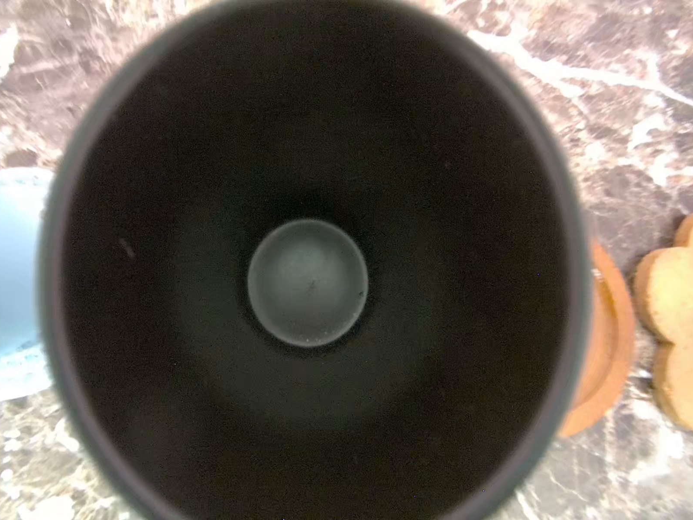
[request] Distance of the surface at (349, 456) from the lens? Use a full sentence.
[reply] From the viewpoint of this photo, the surface at (349, 456) is 71 millimetres away.
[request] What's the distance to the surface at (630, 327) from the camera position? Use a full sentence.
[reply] The surface at (630, 327) lies at roughly 176 millimetres from the camera.
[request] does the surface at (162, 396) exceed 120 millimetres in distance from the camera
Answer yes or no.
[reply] No
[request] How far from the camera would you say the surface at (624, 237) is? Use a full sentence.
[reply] The surface at (624, 237) is at a depth of 195 millimetres.
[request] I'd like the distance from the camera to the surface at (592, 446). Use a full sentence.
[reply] Seen from the camera, the surface at (592, 446) lies at a depth of 176 millimetres.
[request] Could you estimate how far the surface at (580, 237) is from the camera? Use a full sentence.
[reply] Looking through the camera, the surface at (580, 237) is about 53 millimetres away.
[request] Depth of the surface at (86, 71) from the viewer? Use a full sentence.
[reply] The camera sees the surface at (86, 71) at a depth of 147 millimetres.
